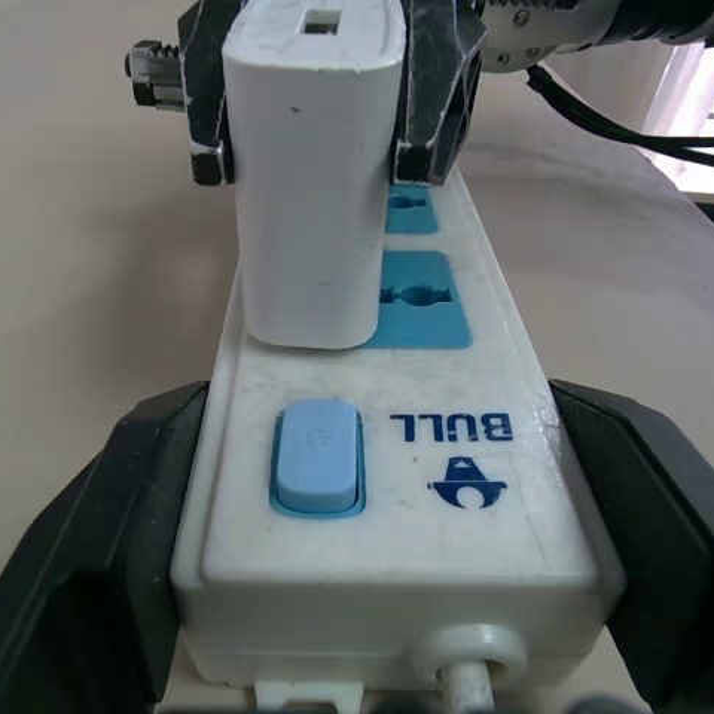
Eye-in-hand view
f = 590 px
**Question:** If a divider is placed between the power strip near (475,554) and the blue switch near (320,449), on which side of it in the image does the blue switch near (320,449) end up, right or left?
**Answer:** Left.

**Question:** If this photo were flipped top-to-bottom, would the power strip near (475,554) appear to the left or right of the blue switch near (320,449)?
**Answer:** Right.

